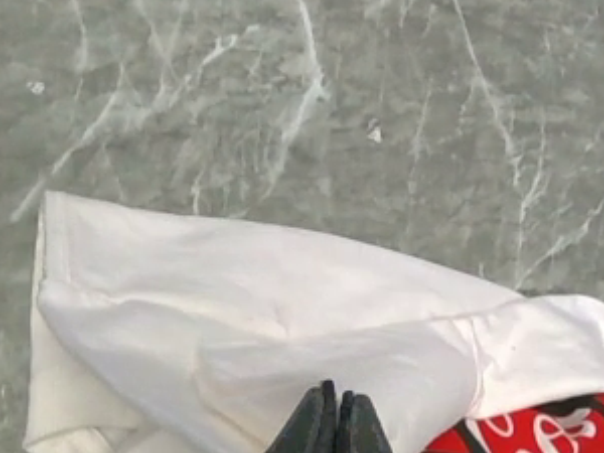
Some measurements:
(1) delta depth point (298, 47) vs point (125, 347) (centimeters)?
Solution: 12.0 centimeters
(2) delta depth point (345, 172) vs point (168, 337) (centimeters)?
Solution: 10.1 centimeters
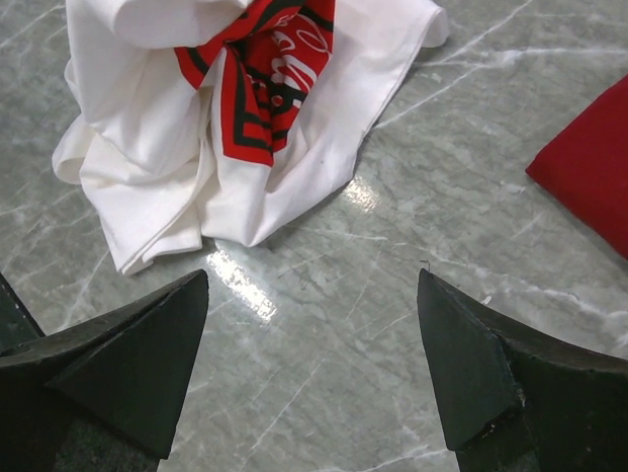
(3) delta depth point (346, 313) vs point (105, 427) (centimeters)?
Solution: 21.5 centimeters
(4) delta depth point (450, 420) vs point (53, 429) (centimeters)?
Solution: 4.0 centimeters
